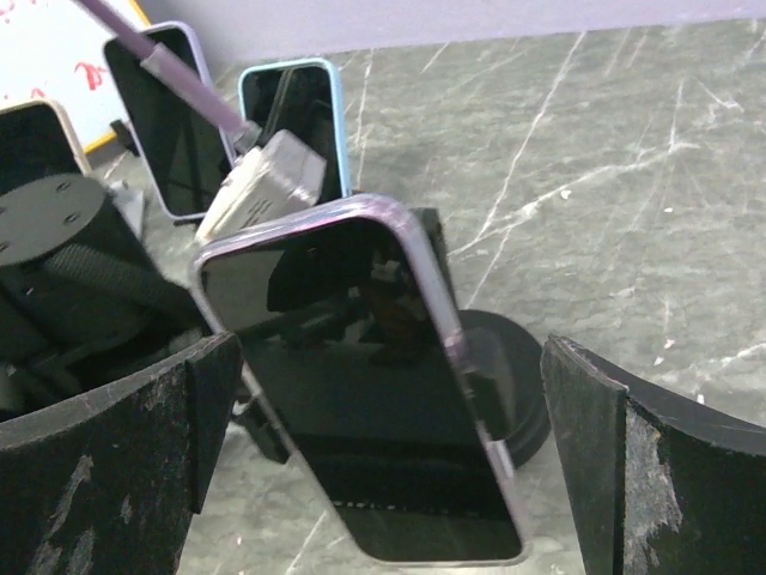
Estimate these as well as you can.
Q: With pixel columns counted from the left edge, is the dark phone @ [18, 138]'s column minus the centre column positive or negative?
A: negative
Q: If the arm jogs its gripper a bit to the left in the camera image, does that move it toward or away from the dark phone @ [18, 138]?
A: toward
